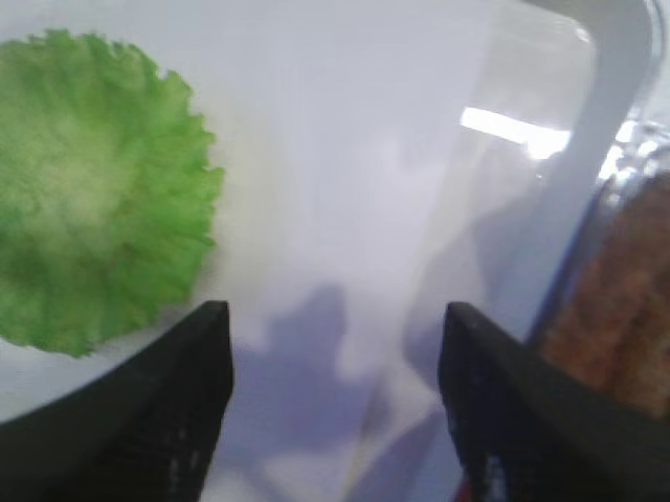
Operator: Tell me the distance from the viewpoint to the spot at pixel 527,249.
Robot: Depth: 0.196 m.
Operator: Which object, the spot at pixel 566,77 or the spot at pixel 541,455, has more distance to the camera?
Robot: The spot at pixel 566,77 is more distant.
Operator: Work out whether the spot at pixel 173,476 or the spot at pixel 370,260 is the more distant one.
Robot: The farther one is the spot at pixel 370,260.
